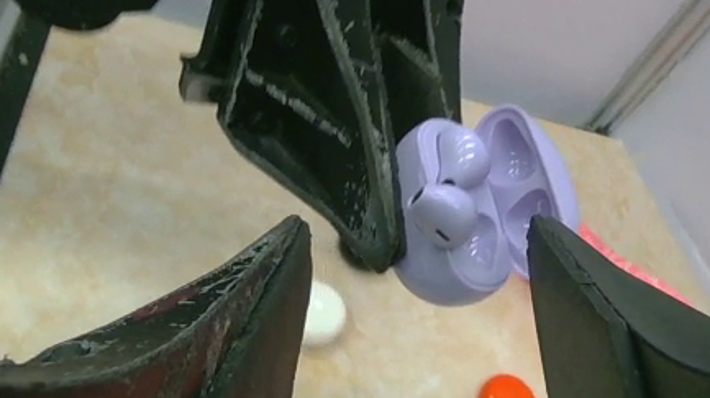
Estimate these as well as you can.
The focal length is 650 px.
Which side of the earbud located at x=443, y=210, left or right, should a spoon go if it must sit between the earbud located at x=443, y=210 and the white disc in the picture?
Left.
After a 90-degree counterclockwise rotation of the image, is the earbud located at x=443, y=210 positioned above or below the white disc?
Above.
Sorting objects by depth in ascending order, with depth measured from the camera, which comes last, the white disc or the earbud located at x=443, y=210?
The white disc.
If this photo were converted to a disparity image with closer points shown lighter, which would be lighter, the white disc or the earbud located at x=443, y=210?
The earbud.
